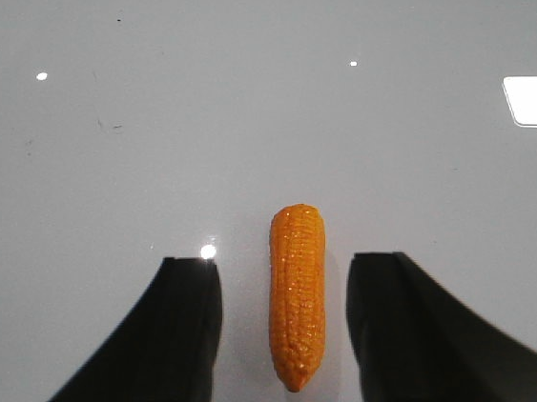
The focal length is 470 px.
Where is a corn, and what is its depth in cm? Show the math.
Pixel: (297, 230)
Endpoints: (270, 298), (323, 298)
Size in the image = 323 - 270 = 53 px
Real size ~ 3.7 cm
Distance = focal length * real size / size in the image = 470 * 3.7 / 53 = 32.8 cm
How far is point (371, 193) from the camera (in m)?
0.43
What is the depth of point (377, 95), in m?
0.52
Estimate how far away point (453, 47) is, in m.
0.56
